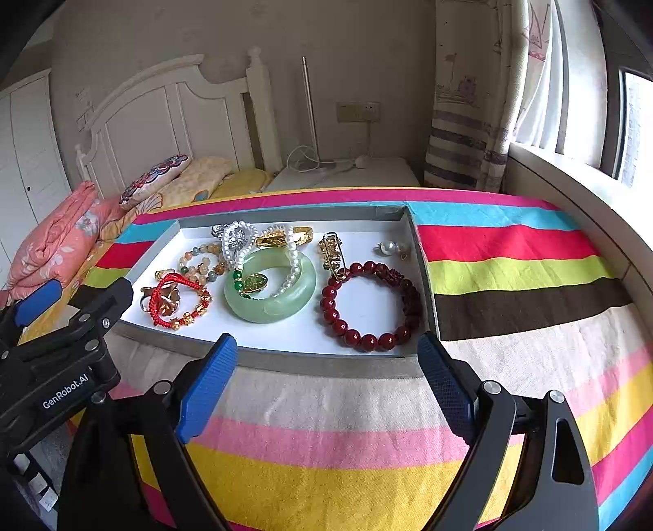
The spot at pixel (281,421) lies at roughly 12.8 centimeters from the camera.
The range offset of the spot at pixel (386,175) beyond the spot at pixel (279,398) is 66.1 centimeters.
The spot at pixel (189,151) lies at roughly 97.9 centimeters from the camera.
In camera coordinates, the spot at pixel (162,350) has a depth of 17.1 centimeters.
